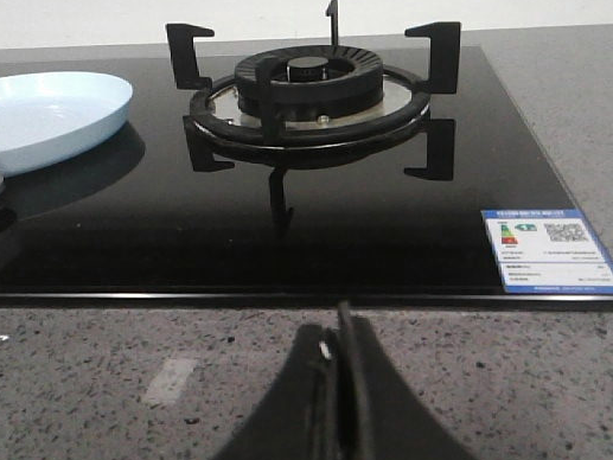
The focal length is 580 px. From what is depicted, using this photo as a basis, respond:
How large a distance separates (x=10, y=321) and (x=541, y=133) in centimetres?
32.6

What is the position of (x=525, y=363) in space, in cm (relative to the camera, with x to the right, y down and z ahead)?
(7.6, 4.6, 20.4)

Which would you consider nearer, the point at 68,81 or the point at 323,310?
the point at 323,310

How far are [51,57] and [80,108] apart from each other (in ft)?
0.877

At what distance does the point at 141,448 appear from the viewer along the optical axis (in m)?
0.186

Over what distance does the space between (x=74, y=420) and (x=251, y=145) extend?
213 millimetres

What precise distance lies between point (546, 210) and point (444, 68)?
0.160 m

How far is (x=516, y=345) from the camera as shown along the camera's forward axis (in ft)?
0.696

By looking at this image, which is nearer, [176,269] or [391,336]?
[391,336]

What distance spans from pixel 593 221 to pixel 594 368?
0.106m

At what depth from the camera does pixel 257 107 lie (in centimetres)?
40.1

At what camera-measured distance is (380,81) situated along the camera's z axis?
0.414 meters

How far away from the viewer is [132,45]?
70.8cm

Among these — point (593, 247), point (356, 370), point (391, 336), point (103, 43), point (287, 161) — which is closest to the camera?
point (356, 370)

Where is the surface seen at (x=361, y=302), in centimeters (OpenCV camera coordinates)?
(2.2, 2.9, 23.6)

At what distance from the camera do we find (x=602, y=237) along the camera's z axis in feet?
0.885

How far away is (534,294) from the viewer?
0.226 m

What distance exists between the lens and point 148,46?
69.5 cm

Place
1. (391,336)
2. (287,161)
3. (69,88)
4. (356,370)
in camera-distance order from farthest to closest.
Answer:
1. (69,88)
2. (287,161)
3. (391,336)
4. (356,370)

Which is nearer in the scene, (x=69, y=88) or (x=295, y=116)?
(x=295, y=116)

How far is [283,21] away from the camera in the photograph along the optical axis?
2.247ft

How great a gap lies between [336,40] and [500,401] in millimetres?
390

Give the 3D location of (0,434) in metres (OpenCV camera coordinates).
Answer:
(-0.099, 0.066, 0.196)
